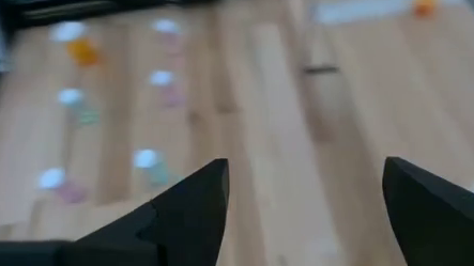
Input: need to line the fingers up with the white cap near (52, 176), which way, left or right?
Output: Left, I think.
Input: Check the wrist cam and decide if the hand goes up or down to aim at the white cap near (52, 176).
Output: Move down in the image.
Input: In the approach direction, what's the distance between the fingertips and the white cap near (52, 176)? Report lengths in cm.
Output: 27.6 cm ahead.
